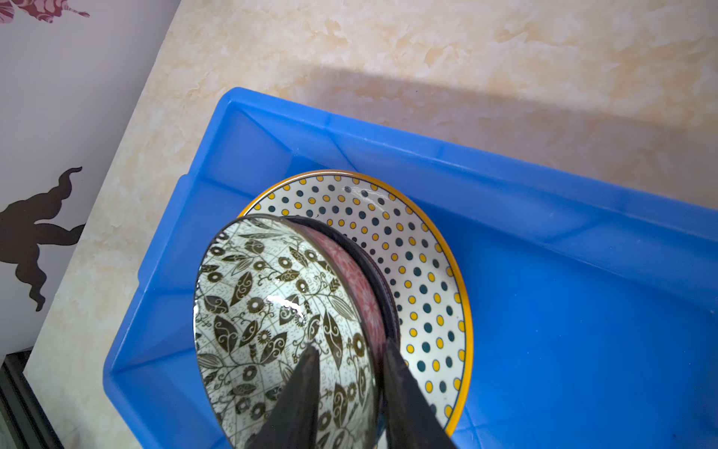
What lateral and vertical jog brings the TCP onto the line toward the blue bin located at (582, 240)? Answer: Roughly 13.6 cm to the right and 1.0 cm up.
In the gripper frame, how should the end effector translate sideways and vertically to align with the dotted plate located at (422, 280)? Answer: To center the dotted plate located at (422, 280) on the tool axis, the gripper moves 5.5 cm to the right and 3.5 cm down.
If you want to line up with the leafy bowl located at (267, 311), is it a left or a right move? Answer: Pretty sure it's left.
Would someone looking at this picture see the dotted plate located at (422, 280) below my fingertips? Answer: No.
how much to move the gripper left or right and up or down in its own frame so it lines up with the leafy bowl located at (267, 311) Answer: The in-plane displacement from the gripper axis to the leafy bowl located at (267, 311) amounts to 4.9 cm to the left and 3.6 cm down.
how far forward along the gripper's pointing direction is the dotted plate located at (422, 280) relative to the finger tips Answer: Looks like 8.0 cm.
